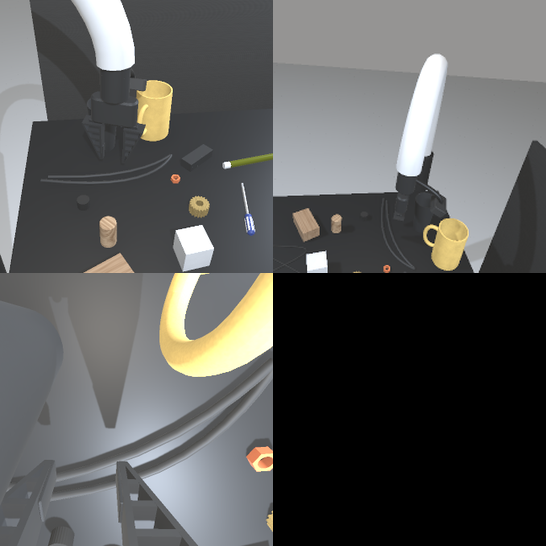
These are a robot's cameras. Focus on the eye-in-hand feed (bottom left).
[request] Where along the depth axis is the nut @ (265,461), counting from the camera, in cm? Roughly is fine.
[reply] 18cm
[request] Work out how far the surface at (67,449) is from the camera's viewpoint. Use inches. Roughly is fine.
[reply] 6in
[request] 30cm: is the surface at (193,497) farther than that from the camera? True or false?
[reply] false
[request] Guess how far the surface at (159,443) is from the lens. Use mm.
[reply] 155mm
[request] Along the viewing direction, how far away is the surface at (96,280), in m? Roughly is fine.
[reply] 0.11m
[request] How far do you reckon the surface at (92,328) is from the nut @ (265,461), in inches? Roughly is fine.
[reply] 6in
